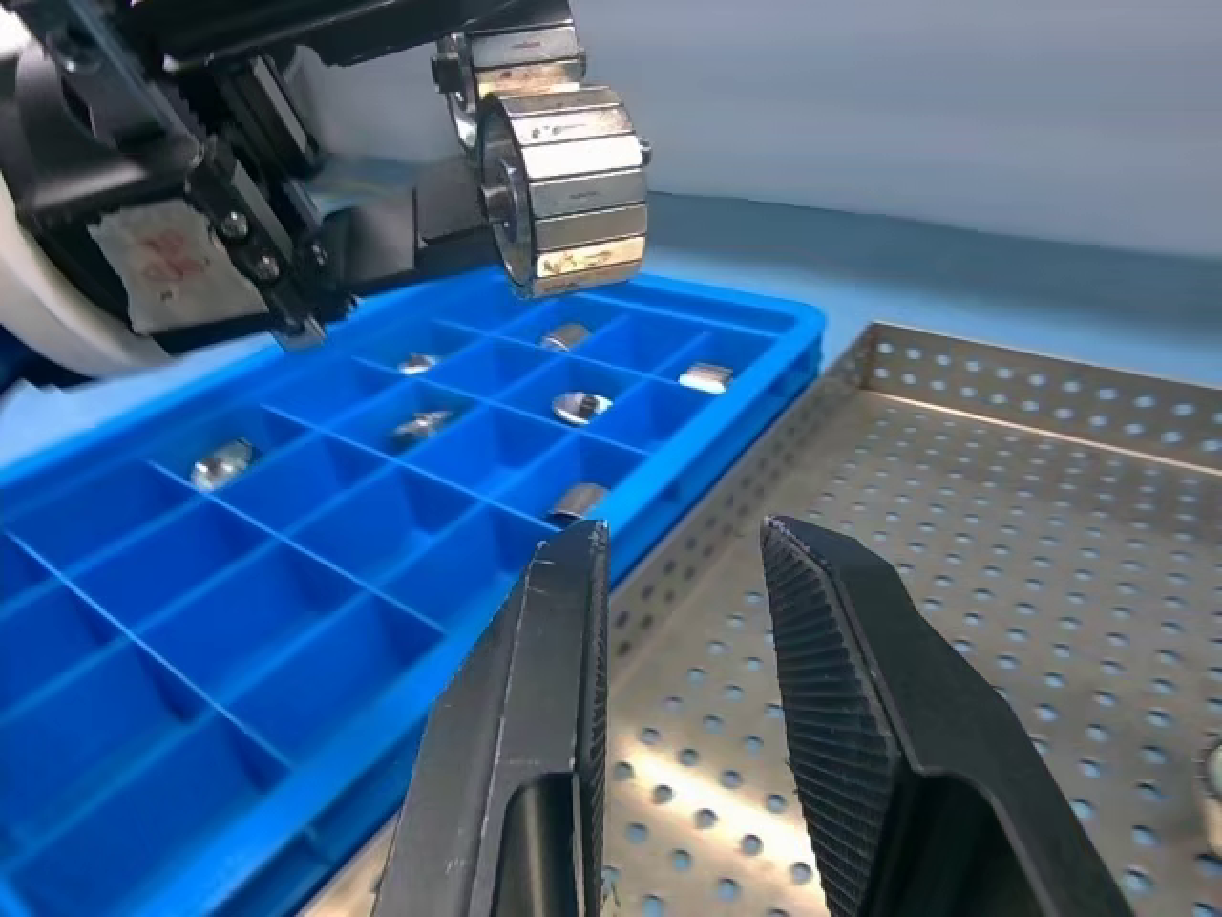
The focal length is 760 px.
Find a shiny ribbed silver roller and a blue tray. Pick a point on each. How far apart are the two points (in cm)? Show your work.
Shiny ribbed silver roller: at (562, 153), depth ≈ 13.0 cm
Blue tray: at (226, 660), depth ≈ 28.4 cm
Gap across the image ≈ 18.5 cm
Depth gap = 28.4 - 13.0 = 15.4 cm
Distance = √(gap across the image² + depth gap²) = √(18.5² + 15.4²) = 24.1 cm
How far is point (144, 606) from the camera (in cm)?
30.7
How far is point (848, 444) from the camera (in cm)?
37.5
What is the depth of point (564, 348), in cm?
43.2
